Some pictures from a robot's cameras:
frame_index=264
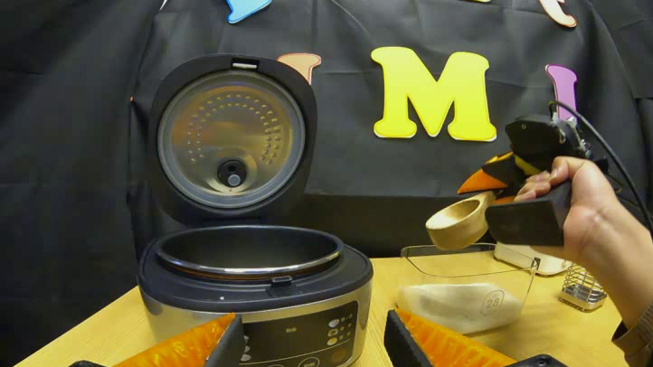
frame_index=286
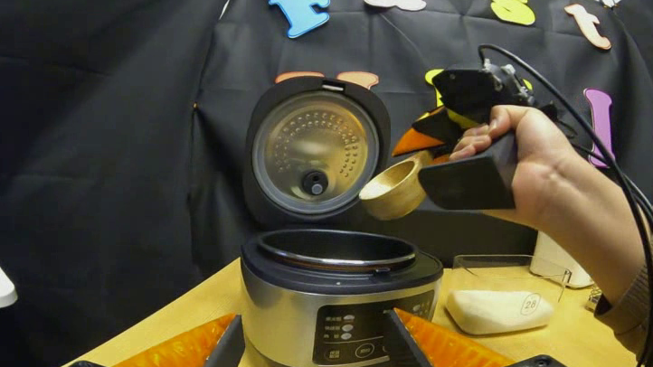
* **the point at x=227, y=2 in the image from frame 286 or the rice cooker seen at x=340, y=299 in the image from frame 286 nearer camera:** rice cooker seen at x=340, y=299 in the image from frame 286
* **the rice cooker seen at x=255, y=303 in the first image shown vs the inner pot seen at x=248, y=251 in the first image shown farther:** inner pot
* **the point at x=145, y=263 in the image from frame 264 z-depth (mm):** 189
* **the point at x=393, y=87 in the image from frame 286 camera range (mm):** 740
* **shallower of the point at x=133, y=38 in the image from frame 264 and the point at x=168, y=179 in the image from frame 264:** point at x=168, y=179 in the image from frame 264
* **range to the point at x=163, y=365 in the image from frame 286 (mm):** 75
